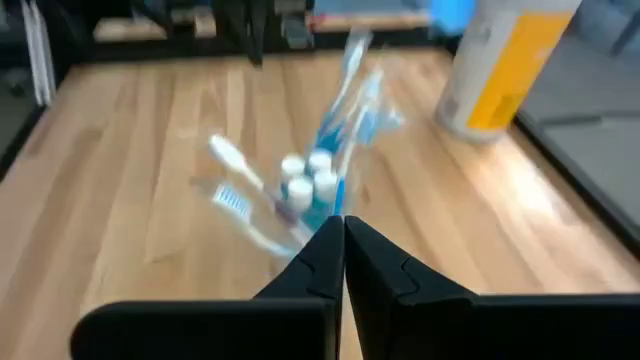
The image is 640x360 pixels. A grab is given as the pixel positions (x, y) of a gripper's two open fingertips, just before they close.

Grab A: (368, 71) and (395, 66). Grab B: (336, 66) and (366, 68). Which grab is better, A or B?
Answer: B

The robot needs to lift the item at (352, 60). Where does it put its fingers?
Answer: [[335, 70], [368, 71]]

